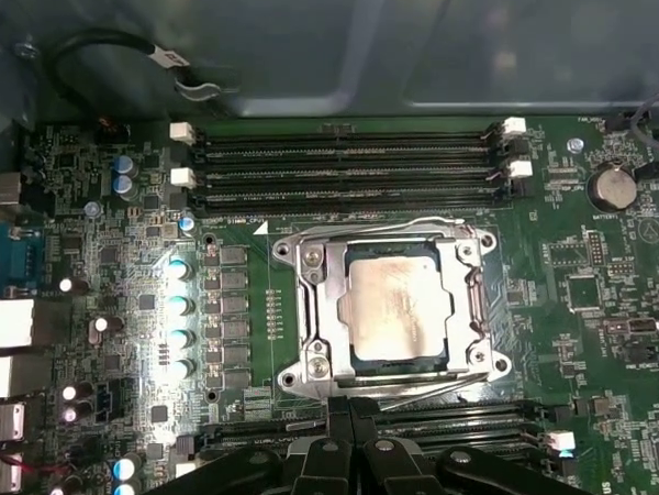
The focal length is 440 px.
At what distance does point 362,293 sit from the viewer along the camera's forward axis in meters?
0.186

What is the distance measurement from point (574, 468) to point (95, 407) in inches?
7.48

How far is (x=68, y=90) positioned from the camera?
158 millimetres

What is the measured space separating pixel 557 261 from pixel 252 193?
0.146 meters

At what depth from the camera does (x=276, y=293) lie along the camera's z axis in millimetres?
190

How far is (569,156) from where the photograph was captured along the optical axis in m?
0.216

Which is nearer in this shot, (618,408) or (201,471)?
(201,471)

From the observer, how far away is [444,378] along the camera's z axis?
0.188m

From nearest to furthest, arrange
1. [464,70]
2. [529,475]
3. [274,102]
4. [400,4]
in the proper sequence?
1. [529,475]
2. [400,4]
3. [464,70]
4. [274,102]

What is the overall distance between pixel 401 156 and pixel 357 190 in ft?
0.086

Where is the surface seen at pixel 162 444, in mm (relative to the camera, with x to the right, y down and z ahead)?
(-68, 80, 174)

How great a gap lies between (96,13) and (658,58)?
8.39 inches

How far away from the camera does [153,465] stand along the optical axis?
173 millimetres

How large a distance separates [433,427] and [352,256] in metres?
0.080

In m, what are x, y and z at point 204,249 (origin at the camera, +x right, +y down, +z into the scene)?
(-0.055, 0.001, 0.190)

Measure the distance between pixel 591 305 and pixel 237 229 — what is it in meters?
0.167

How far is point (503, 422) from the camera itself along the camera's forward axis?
7.38 inches

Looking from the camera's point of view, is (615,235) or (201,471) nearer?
(201,471)

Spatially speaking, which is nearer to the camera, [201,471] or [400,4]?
[201,471]

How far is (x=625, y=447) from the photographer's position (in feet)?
0.636

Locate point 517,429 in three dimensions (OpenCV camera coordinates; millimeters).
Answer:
(81, 78, 186)

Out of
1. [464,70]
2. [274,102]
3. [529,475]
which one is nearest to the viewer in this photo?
[529,475]

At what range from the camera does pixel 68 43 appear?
137 millimetres
